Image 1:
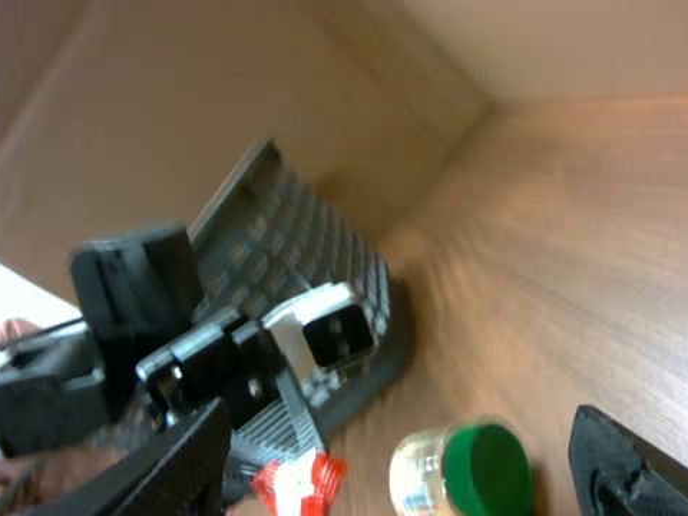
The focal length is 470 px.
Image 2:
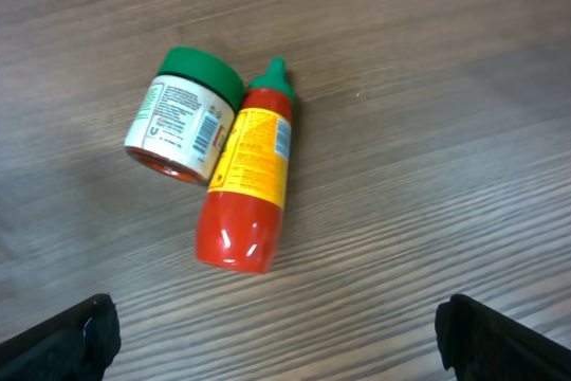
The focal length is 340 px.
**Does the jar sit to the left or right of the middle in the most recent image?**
left

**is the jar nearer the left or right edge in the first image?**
right

